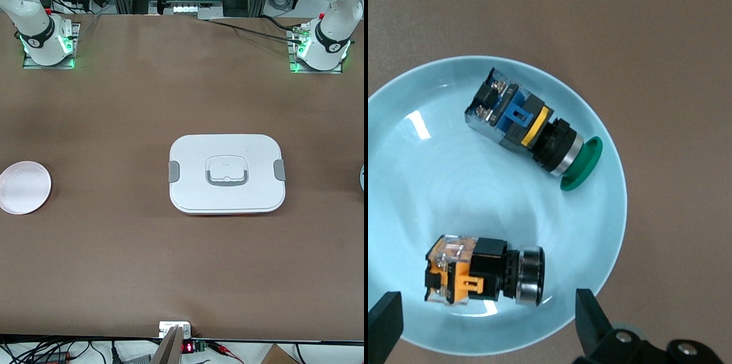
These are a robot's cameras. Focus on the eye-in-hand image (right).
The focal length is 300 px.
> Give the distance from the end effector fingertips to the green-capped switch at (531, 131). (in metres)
That's about 0.094m.
